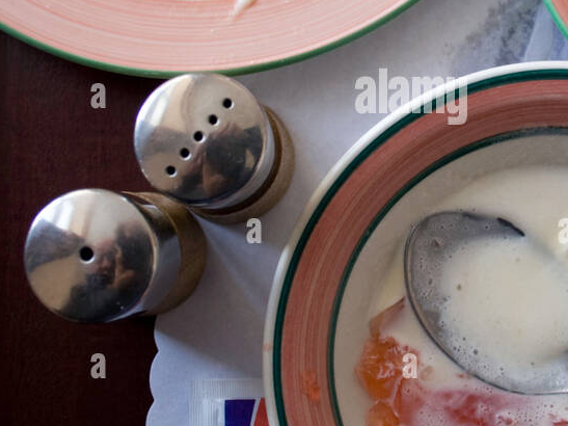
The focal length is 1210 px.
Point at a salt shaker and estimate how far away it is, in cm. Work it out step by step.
Pixel: (113, 254)
Edge pixels: (24, 259), (205, 251)
Size in pixels = √((205 − 24)² + (259 − 251)²) = 181 px
True size ≈ 5.2 cm
Depth = focal length × true size ÷ size in pixels = 1210 × 5.2 ÷ 181 = 34.8 cm
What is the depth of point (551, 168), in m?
0.392
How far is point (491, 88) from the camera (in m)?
0.372
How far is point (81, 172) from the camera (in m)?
0.415
